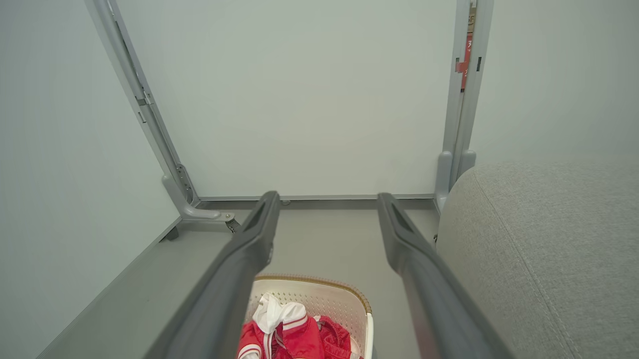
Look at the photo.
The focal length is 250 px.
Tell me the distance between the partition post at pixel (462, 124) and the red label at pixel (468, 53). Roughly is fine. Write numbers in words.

one hundred ninety-three millimetres

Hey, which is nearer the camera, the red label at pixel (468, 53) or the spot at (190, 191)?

the red label at pixel (468, 53)

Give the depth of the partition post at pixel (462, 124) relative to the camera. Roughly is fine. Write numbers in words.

seven hundred eleven millimetres

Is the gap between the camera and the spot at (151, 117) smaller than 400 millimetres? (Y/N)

N

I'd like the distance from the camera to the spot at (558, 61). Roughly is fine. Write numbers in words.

five hundred eighty-seven millimetres

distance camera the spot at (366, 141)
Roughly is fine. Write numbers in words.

seven hundred eighty-six millimetres

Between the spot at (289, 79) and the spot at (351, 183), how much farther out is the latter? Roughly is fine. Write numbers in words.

one hundred thirty-seven millimetres

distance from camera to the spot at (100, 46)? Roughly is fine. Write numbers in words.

six hundred thirty-six millimetres

